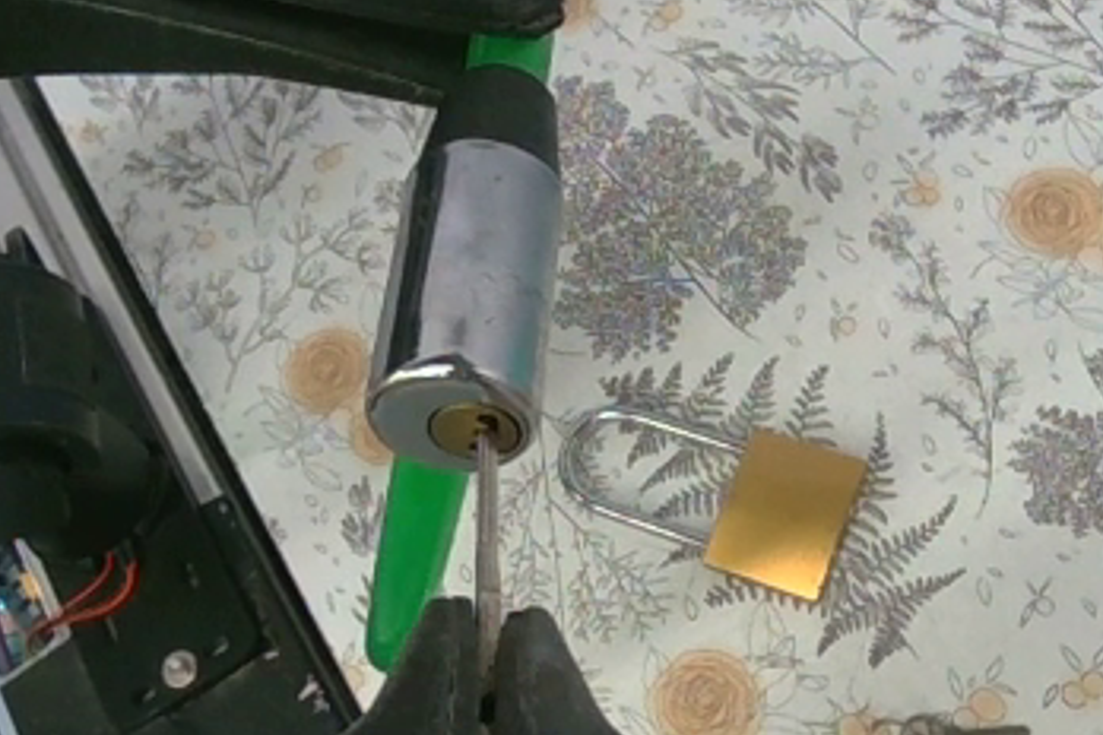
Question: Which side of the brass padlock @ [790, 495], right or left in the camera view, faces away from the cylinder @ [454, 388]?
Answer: right

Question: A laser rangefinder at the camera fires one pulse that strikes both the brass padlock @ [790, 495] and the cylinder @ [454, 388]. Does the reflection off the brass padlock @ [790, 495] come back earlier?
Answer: no

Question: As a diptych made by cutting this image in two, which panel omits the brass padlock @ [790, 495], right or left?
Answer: left

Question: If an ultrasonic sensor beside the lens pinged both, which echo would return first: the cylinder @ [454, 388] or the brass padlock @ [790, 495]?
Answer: the cylinder

